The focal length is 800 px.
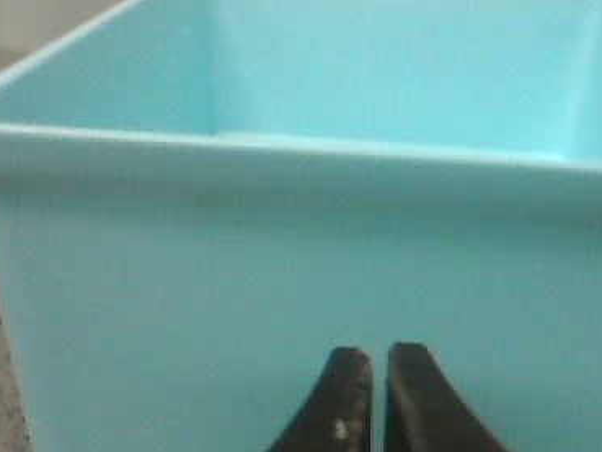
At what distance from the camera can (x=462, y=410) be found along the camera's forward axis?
0.295 feet

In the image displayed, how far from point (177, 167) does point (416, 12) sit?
0.314m

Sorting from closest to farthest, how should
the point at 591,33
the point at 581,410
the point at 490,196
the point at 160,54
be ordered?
the point at 490,196
the point at 581,410
the point at 160,54
the point at 591,33

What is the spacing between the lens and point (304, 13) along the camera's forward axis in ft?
1.525

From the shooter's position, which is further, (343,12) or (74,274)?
(343,12)

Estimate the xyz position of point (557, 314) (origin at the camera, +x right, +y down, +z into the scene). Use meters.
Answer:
(0.062, 0.022, 0.192)

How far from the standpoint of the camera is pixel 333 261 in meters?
0.189

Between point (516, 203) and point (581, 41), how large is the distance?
0.319 m

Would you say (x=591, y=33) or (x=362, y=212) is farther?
(x=591, y=33)

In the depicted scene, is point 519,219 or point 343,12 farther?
point 343,12

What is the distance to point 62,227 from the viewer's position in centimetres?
19.0

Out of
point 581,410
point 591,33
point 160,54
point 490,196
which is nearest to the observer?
point 490,196

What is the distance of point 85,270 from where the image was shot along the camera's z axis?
0.640 feet

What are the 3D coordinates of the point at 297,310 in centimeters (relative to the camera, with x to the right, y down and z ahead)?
(-0.1, 2.1, 19.6)

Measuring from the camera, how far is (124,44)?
1.036ft

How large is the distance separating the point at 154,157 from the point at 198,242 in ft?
0.074

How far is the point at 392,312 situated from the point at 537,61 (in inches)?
12.49

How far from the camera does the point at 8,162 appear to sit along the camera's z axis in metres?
0.183

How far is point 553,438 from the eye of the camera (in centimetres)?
21.0

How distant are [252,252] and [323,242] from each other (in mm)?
17

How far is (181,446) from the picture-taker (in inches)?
8.63

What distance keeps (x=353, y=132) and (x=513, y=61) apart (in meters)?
0.105

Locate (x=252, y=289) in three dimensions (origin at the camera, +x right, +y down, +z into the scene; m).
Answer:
(-0.012, 0.015, 0.194)
